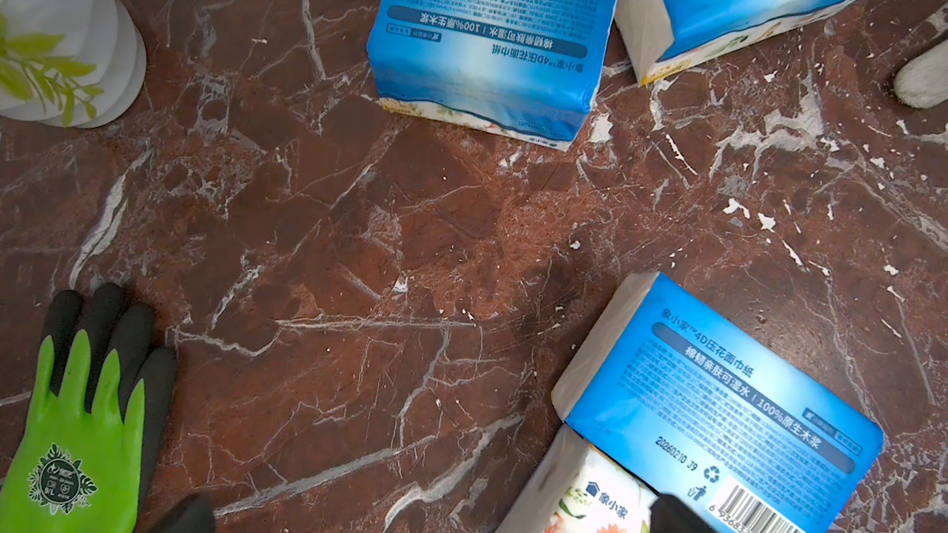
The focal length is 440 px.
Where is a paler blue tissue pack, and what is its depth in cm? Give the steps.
Position in the image: (488, 37)
Edges: (381, 2), (604, 54)
Span in pixels = √((604 − 381)² + (54 − 2)²) = 229 px
Physical span ≈ 12.7 cm
Depth = focal length × physical span ÷ span in pixels = 440 × 12.7 ÷ 229 = 24.4 cm
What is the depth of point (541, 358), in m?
0.300
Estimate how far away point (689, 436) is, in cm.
22.0
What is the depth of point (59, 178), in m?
0.332
